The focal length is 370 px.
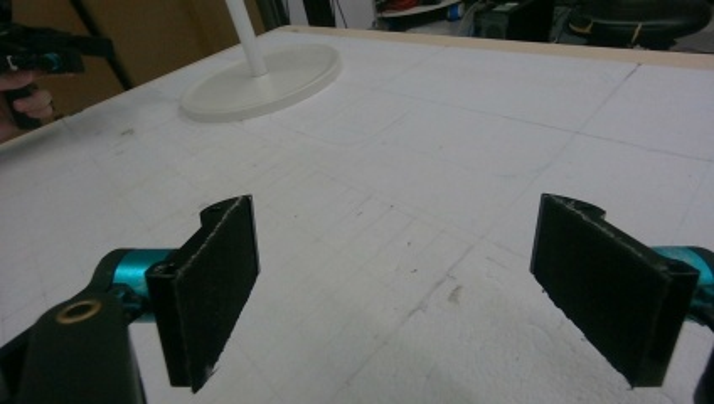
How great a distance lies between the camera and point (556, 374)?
0.459 feet

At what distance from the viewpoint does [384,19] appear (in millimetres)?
2828

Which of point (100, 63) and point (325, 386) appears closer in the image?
point (325, 386)

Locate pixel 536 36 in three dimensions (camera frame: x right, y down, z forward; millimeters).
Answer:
(815, -752, 1635)

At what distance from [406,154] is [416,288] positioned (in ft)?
0.39

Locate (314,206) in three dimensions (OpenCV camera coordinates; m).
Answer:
(-0.028, 0.002, 0.245)

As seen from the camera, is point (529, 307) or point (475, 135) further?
point (475, 135)

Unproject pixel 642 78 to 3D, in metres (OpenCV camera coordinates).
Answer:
(0.229, -0.099, 0.289)

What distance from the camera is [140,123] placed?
0.45 metres

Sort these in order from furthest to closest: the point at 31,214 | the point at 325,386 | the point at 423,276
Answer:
1. the point at 31,214
2. the point at 423,276
3. the point at 325,386

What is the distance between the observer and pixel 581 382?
0.446 feet

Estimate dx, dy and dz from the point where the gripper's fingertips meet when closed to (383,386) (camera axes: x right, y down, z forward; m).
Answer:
(0.002, 0.068, 0.039)

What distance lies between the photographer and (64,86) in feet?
5.25

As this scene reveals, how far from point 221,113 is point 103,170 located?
129 mm

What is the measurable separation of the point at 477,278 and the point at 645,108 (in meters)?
0.20

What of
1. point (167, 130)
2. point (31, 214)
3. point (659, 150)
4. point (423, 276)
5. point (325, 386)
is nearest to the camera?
point (325, 386)

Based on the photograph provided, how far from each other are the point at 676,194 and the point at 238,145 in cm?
32.0

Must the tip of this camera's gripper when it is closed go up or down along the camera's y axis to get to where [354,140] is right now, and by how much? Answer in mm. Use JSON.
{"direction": "up", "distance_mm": 59}

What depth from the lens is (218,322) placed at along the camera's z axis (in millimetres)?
77

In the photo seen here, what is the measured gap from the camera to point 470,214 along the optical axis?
0.21 meters

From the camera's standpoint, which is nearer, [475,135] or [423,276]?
[423,276]

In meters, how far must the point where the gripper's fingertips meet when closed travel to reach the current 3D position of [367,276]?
0.09

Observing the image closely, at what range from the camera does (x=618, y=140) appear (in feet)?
0.77

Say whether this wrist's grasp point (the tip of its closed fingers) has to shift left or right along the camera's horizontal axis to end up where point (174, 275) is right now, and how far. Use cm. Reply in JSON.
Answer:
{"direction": "left", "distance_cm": 4.1}

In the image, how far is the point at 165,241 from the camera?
0.25 meters

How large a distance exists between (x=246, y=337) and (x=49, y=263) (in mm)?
188

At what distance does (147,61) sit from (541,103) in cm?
189.1
